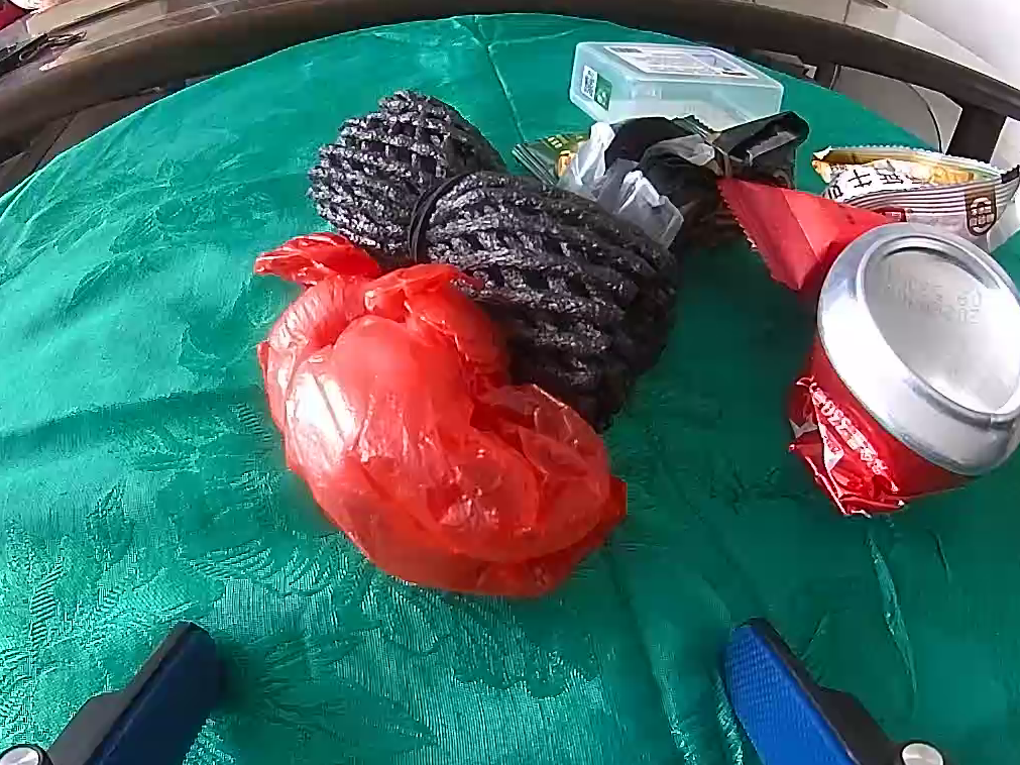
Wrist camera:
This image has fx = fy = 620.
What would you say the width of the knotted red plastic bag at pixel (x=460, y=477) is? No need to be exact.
5 centimeters.
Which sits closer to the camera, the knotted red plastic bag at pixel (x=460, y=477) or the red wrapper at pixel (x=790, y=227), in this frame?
The knotted red plastic bag.
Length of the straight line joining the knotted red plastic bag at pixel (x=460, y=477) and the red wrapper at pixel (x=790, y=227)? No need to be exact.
11 centimeters.
